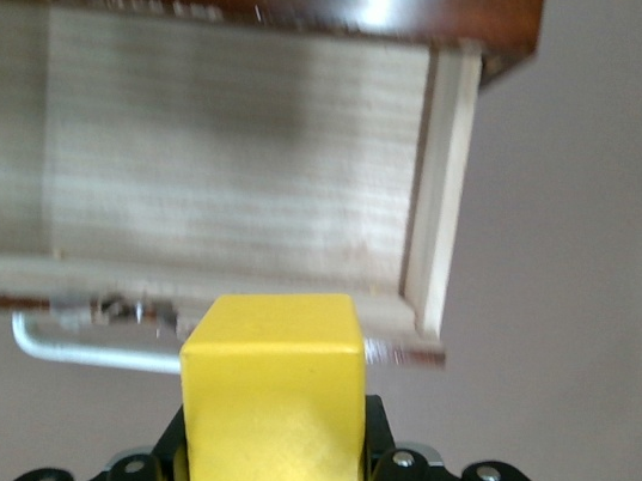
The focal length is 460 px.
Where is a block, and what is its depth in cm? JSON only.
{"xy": [274, 364], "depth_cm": 12.5}
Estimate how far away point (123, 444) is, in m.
0.424
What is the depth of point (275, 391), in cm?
12.7
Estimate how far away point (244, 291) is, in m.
0.279
